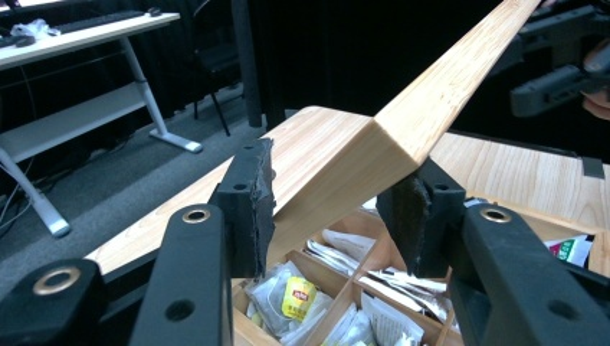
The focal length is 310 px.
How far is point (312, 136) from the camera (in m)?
0.571
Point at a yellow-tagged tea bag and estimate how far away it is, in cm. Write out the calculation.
Position in the image: (299, 293)
Opposite edges: (292, 316), (304, 278)
Span in pixels = √((304 − 292)² + (316 − 278)²) = 40 px
True span ≈ 3.1 cm
Depth = focal length × true span / span in pixels = 310 × 3.1 / 40 = 24.0 cm
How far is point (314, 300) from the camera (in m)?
0.255
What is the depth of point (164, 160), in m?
1.837
